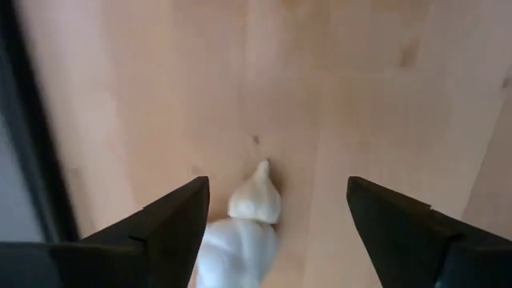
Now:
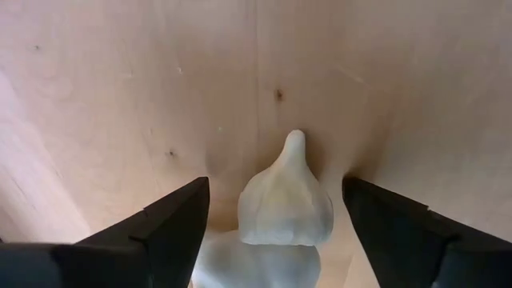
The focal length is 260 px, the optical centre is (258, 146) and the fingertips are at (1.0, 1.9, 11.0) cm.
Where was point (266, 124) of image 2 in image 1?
[249, 156]
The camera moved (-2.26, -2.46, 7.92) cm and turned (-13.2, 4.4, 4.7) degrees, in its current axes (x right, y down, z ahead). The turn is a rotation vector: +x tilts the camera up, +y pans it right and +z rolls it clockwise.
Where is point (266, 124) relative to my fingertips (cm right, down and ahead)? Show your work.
In image 1: (249, 156)
Lens distortion: small
Corrected for the turn = (249, 156) rotated by (13.2, -4.4, -4.7) degrees = (227, 97)
Disparity in x = 227 − 266 = -39 px
Pixels from centre = 227 − 258 = -31 px
Depth = (focal length × move right − pixels from centre × move ahead) / disparity = (260 × (-2.26) − (-31) × 7.92) / (-39) = (-587.6 − (-245.52)) / (-39) = -342.08 / (-39) = 8.8 cm
Right of the camera = (x − centre x) × depth / focal length = (266 − 258) × 8.8 / 260 = 0.3 cm
Down from the camera = (y − centre y) × depth / focal length = (124 − 146) × 8.8 / 260 = -0.7 cm
From the fingertips = (right, down, depth) − fingertips = (0.3, -0.7, 8.8) − (1.0, 1.9, 11.0) = (-0.7, -2.6, -2.2) cm
Is that point where the fingertips would close? no
